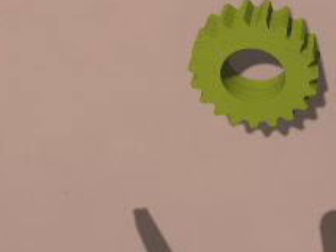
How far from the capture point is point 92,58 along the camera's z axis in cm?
16.9

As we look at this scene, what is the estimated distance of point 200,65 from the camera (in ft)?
0.503

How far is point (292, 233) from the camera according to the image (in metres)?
0.192

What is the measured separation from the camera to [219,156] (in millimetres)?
180

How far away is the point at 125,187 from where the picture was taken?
19.4 centimetres
